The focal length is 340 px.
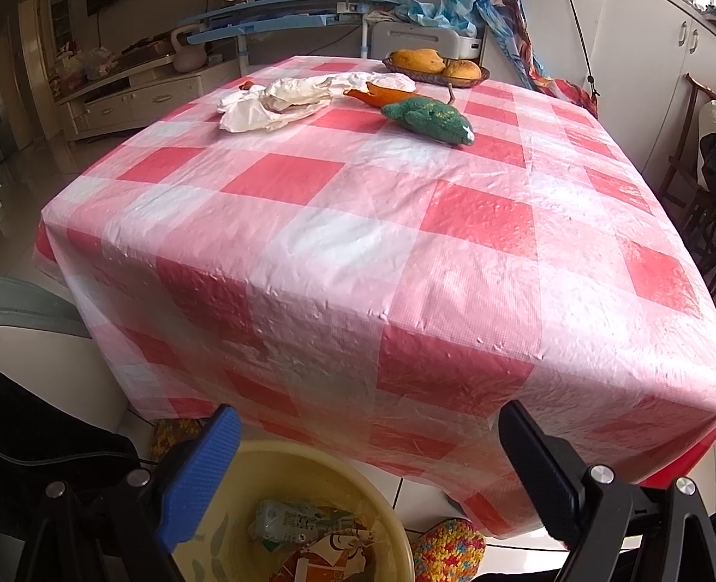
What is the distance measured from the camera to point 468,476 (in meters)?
0.23

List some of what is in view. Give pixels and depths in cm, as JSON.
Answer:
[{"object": "checked table", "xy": [424, 255], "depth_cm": 13.2}]

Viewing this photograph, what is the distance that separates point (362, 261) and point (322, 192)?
56 mm

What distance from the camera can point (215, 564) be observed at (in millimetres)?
250

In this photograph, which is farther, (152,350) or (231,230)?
(152,350)

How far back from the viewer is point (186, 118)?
0.887 feet

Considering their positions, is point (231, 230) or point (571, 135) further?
point (571, 135)

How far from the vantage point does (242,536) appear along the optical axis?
310 millimetres

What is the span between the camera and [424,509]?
1.286 feet

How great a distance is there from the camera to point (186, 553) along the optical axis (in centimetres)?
21.1

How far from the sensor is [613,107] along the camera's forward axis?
32.99 inches

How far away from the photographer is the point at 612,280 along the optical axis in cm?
12.5

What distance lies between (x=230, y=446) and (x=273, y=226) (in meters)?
0.09

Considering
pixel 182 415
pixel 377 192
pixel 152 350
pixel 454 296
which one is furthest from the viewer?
pixel 182 415

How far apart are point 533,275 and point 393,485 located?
0.41 metres

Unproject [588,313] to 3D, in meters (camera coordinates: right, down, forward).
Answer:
(0.092, 0.007, 0.111)

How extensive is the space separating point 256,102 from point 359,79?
5.93 inches

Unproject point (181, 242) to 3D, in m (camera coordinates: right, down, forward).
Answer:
(-0.081, -0.023, 0.138)
